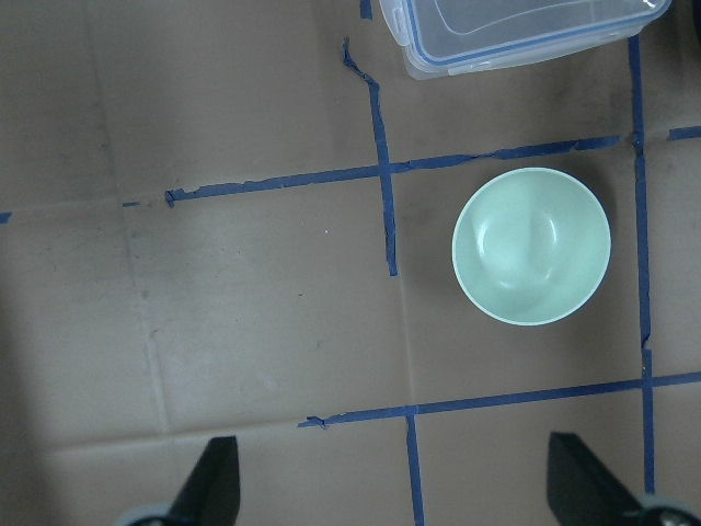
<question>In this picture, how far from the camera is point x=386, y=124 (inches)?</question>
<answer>roughly 18.5 inches</answer>
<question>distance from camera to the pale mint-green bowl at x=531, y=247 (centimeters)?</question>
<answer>roughly 48.2 centimeters</answer>
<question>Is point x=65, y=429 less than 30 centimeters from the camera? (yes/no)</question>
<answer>no</answer>
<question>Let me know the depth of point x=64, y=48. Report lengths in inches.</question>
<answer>roughly 18.1 inches</answer>
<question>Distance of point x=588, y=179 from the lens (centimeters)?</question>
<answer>roughly 47.8 centimeters</answer>
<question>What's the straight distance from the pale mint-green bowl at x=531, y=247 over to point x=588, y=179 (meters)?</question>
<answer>roughly 0.083 meters</answer>
